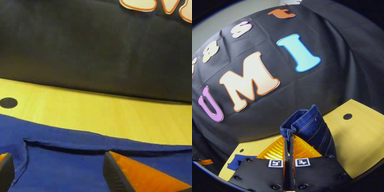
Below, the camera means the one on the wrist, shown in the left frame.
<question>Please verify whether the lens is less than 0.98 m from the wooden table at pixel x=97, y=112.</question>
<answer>yes</answer>
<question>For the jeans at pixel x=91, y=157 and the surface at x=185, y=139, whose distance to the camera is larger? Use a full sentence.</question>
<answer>Looking at the jeans at pixel x=91, y=157 and the surface at x=185, y=139, the one further back is the surface at x=185, y=139.</answer>
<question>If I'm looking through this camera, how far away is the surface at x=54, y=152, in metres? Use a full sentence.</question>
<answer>The surface at x=54, y=152 is at a depth of 0.377 m.</answer>
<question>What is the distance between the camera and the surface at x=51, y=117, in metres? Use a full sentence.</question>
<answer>In camera coordinates, the surface at x=51, y=117 has a depth of 0.484 m.</answer>
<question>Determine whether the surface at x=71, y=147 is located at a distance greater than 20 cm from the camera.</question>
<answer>yes</answer>
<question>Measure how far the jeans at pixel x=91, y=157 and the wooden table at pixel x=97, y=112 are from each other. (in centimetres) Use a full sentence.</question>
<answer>From the jeans at pixel x=91, y=157 to the wooden table at pixel x=97, y=112 it is 18.5 cm.</answer>
